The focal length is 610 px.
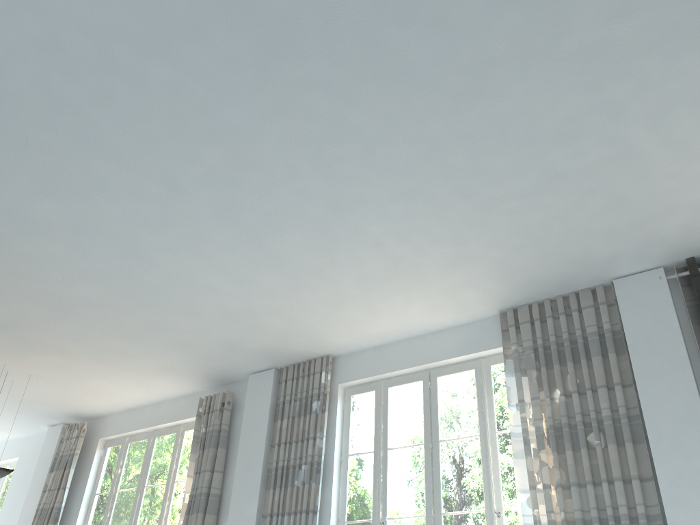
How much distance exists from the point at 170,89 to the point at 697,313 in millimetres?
3972

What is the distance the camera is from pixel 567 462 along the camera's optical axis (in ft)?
14.7

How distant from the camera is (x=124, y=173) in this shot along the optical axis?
4085mm

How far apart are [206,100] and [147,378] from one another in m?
4.51

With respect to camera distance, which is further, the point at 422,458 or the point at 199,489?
the point at 199,489

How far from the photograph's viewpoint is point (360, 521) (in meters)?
5.40

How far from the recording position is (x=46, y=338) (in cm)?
631

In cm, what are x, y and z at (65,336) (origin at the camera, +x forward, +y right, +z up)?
(626, -294, -69)

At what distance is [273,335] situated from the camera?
237 inches

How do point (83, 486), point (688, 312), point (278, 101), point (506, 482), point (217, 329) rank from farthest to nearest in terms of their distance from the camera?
point (83, 486)
point (217, 329)
point (506, 482)
point (688, 312)
point (278, 101)

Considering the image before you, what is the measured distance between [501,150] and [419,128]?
0.54 meters

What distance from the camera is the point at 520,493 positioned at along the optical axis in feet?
14.9

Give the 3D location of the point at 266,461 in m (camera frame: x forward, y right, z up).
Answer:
(6.15, -0.85, -1.94)

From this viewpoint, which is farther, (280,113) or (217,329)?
(217,329)

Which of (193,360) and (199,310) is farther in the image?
(193,360)

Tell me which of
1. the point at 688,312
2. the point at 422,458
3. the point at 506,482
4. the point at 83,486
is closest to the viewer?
the point at 688,312

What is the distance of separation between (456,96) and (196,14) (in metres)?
1.45

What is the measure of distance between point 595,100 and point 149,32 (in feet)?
8.01

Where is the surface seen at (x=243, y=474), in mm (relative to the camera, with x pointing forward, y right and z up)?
(6179, -1084, -2079)

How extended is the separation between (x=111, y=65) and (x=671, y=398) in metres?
4.17

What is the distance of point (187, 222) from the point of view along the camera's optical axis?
14.8 ft

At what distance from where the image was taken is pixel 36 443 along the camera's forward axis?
904 cm

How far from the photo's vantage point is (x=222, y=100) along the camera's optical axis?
138 inches
